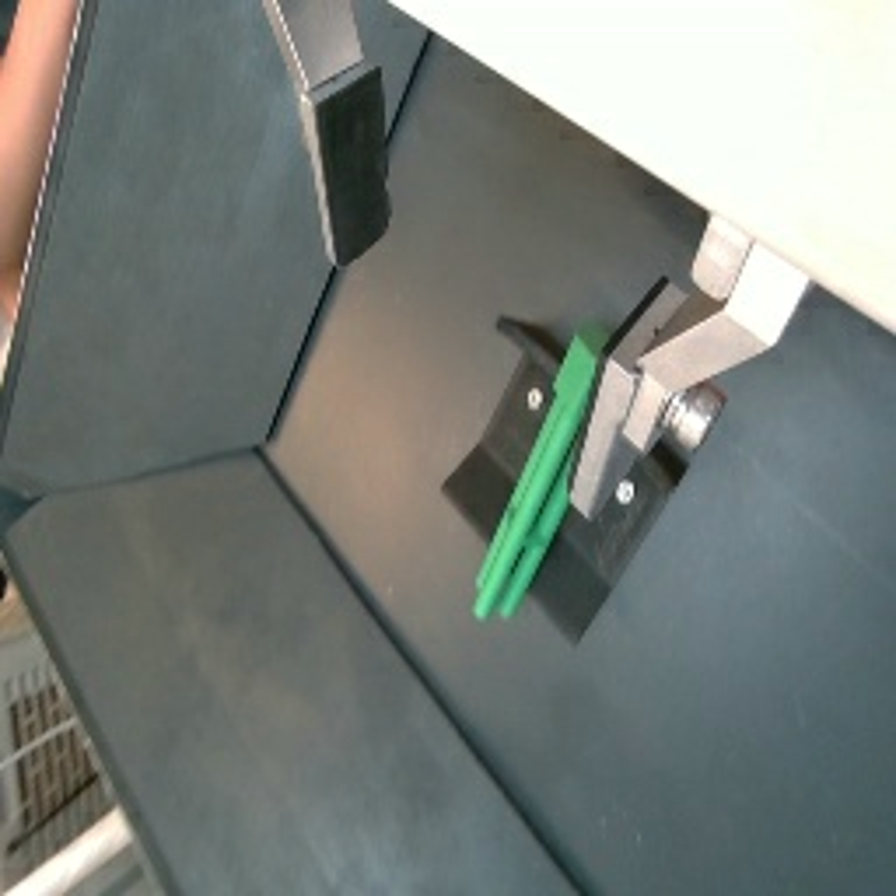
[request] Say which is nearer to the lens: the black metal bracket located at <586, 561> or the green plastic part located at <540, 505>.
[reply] The green plastic part
